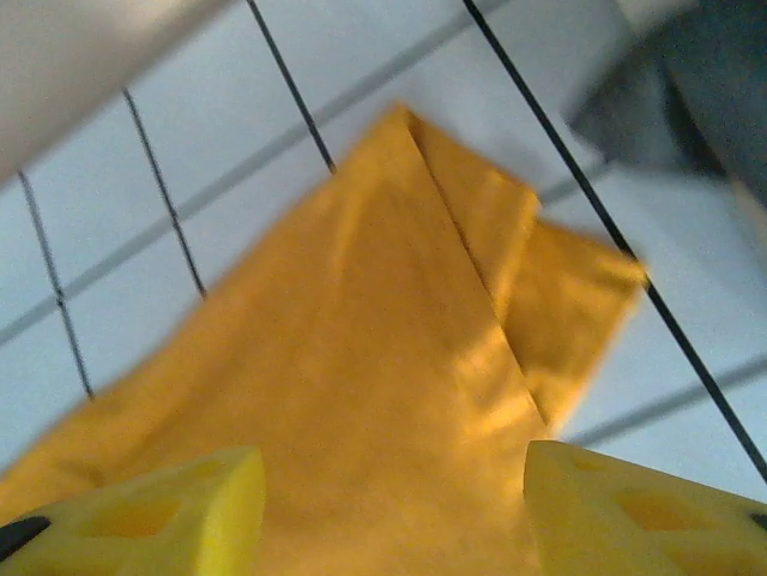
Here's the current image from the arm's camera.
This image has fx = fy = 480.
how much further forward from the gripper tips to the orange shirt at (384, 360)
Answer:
4.7 inches
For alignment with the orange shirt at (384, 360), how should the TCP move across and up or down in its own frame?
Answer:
left: 0.1 inches and down: 2.3 inches
